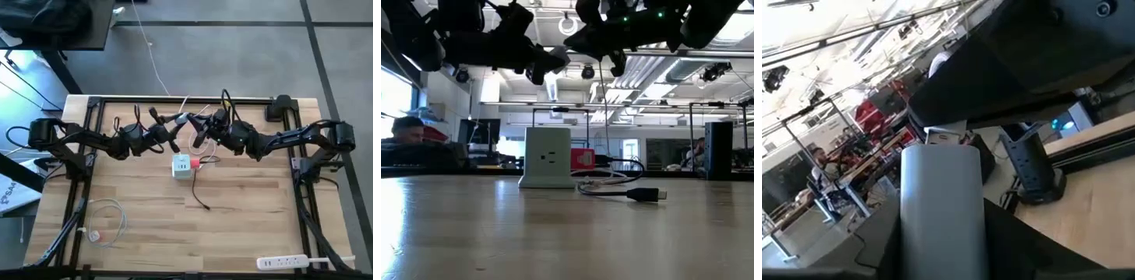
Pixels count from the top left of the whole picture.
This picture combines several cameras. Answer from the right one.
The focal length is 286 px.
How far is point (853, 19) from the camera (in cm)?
429.5
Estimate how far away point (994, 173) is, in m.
2.919
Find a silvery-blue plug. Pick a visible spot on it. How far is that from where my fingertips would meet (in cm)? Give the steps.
Where the fingertips would meet: at (940, 210), depth ≈ 11.0 cm
Silvery-blue plug: at (938, 207), depth ≈ 8.4 cm
Forward = object depth - fingertip depth = 8.4 - 11.0 = -2.6 cm
Right of the fingertips ≈ -0.3 cm
Down from the fingertips ≈ -0.5 cm
Distance = sqrt(forward^2 + right^2 + down^2) = sqrt((-2.6)^2 + (-0.3)^2 + (-0.5)^2) = 2.7 cm
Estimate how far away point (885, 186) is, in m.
3.659
